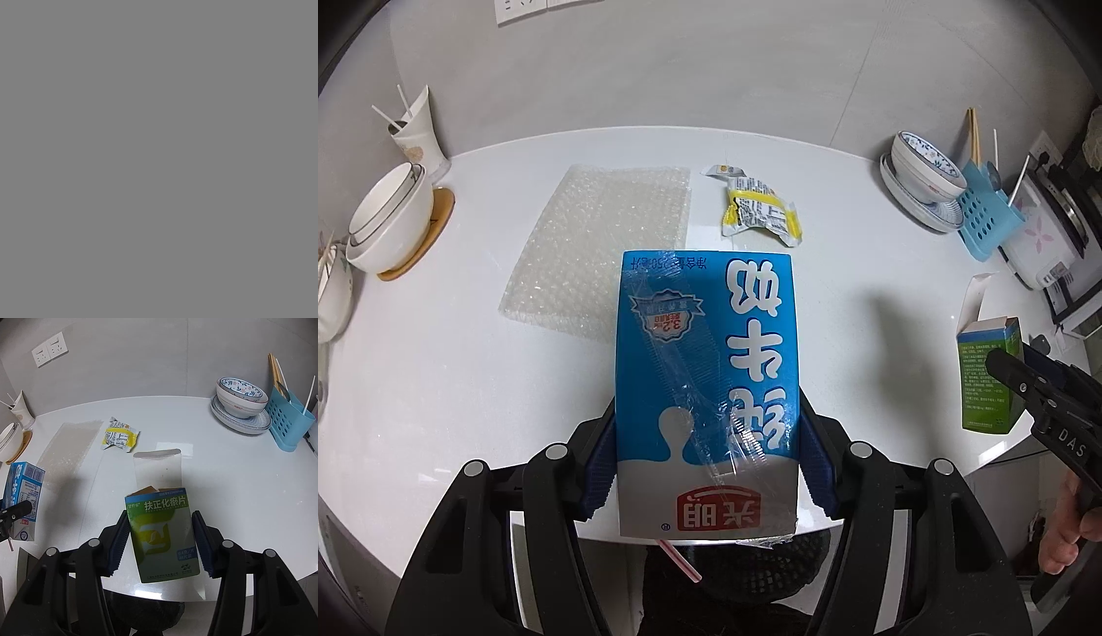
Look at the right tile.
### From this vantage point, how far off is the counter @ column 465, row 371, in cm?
22.4

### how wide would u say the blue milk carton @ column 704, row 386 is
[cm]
6.0

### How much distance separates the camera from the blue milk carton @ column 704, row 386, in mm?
95

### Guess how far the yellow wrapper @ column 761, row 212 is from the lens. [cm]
31.1

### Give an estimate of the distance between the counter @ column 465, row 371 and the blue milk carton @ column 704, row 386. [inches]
10.7

